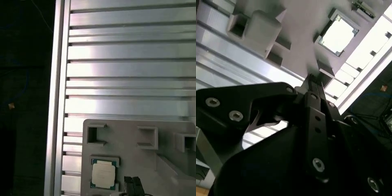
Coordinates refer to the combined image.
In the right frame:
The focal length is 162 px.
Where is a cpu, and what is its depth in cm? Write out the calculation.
Location: (337, 36)
Edge pixels: (328, 28), (348, 43)
Size in pixels = sqrt((348 - 328)**2 + (43 - 28)**2) = 25 px
Physical size ~ 4.4 cm
Distance from the camera = focal length * physical size / size in pixels = 162 * 4.4 / 25 = 28.5 cm
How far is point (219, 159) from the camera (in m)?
0.067
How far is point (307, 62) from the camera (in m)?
0.314
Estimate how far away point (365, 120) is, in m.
1.392
